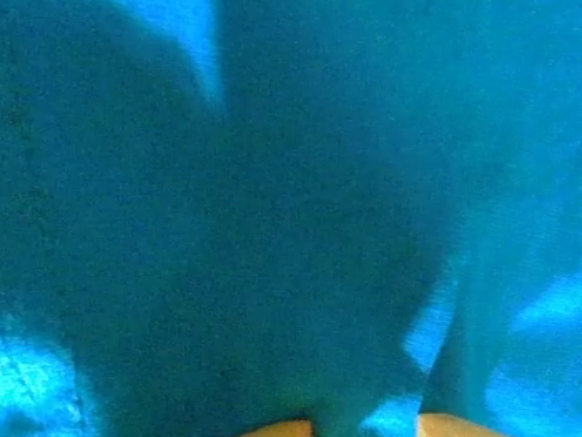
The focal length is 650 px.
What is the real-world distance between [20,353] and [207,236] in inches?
1.03

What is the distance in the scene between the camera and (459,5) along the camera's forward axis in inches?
3.63

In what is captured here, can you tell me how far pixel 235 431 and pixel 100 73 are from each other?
0.05 metres

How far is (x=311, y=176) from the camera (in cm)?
8.9

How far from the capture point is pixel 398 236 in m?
0.09

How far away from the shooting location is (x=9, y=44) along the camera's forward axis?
79mm

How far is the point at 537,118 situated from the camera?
96 mm

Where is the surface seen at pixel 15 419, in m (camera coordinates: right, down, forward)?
(-0.034, 0.025, 0.083)

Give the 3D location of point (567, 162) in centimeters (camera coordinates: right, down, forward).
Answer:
(4.3, -0.9, 9.8)

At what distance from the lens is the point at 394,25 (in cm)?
9.0

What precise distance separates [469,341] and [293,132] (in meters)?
0.04

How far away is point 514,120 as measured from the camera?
0.10 meters

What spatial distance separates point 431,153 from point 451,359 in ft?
0.10

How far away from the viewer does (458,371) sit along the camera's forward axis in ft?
0.31

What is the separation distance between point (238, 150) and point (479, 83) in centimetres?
3.7

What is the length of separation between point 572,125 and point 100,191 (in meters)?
0.07

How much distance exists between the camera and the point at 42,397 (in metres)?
0.08

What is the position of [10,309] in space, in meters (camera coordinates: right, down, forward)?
(-0.033, 0.011, 0.081)
